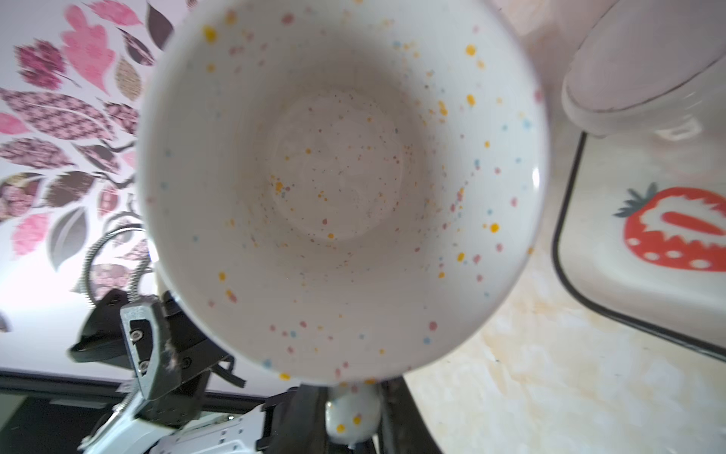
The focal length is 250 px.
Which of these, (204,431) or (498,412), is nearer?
(498,412)

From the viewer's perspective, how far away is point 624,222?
0.573 ft

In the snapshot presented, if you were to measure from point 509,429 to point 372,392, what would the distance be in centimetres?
22.7

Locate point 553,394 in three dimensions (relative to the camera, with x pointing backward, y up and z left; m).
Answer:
(-0.190, -0.125, -0.150)

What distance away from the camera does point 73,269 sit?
0.580 meters

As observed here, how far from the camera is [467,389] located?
0.259m

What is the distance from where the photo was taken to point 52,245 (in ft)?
1.841

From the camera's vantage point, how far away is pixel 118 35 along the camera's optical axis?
0.520 meters

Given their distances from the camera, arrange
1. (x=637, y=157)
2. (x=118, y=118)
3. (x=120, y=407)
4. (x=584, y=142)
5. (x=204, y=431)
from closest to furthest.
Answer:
(x=637, y=157) < (x=584, y=142) < (x=120, y=407) < (x=204, y=431) < (x=118, y=118)

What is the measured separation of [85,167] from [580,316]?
84.5 cm

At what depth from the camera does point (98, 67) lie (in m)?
0.523

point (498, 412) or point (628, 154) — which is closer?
point (628, 154)

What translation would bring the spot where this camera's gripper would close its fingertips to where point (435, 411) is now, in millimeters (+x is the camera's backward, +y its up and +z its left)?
(-196, -158, -96)

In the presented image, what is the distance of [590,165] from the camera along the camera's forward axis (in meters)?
0.203

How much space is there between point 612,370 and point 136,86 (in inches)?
32.09

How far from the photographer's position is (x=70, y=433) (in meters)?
0.592

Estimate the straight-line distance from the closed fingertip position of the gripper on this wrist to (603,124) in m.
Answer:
0.164

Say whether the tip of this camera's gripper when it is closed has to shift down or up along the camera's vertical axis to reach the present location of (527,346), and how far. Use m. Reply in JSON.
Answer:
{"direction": "down", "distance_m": 0.054}

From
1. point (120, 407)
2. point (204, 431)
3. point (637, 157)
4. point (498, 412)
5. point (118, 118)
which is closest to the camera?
point (637, 157)

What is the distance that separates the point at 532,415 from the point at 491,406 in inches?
1.54

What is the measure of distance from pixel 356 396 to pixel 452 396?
0.269m

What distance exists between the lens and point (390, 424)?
0.191 feet

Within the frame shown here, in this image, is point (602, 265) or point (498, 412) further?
point (498, 412)

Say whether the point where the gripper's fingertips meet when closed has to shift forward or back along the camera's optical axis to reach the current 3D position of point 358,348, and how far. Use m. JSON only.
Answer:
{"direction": "back", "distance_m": 0.020}

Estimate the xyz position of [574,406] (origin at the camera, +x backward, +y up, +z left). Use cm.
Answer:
(-17.7, -12.4, -15.4)

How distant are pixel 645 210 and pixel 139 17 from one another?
817 mm

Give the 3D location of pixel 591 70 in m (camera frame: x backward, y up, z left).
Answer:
(-0.140, 0.075, -0.132)
